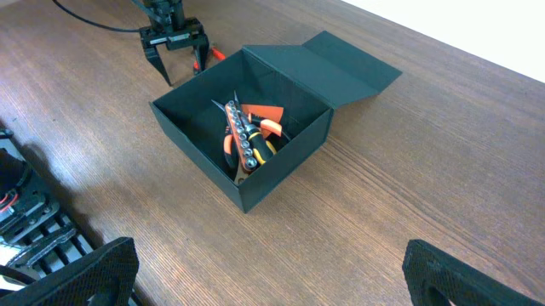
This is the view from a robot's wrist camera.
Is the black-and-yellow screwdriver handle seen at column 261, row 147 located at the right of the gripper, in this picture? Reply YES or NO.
NO
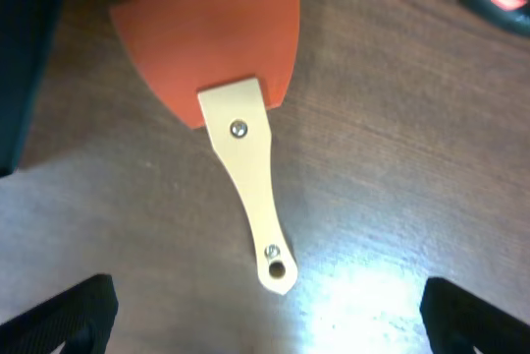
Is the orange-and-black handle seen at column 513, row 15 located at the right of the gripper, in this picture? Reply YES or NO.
YES
